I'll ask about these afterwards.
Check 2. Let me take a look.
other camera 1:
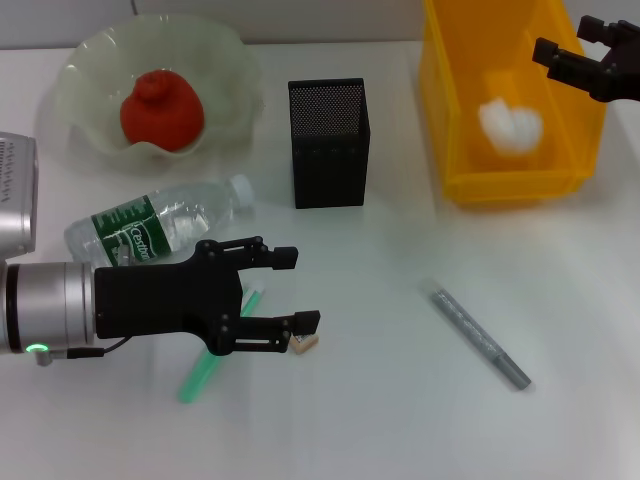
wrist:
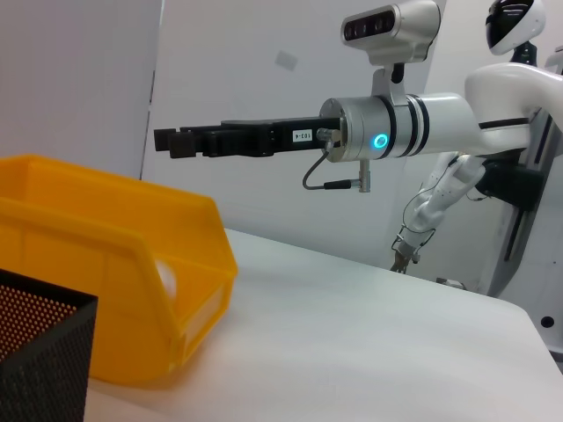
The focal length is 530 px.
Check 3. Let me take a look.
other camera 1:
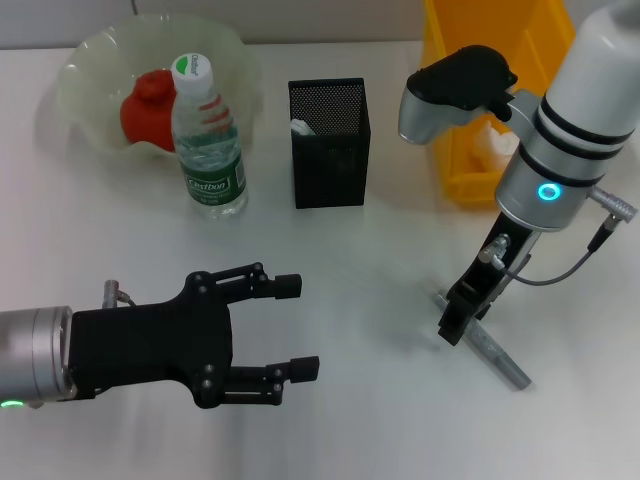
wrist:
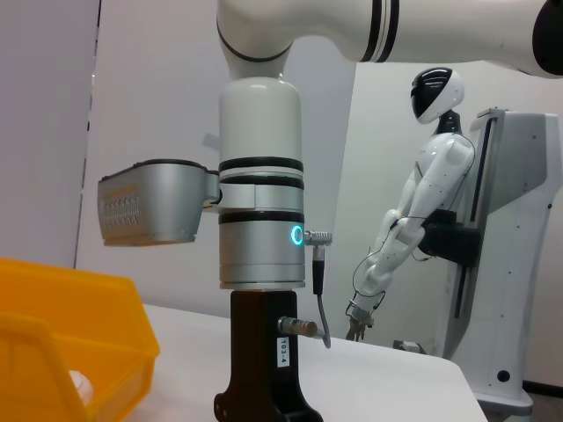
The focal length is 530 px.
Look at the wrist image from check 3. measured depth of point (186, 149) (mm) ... 844
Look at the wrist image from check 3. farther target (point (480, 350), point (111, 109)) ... point (480, 350)
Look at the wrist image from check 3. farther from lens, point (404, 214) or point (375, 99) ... point (375, 99)
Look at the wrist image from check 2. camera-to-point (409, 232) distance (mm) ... 1994
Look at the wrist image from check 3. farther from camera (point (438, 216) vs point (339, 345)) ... point (438, 216)
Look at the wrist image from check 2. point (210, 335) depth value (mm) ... 494
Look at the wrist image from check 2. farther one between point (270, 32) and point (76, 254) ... point (270, 32)
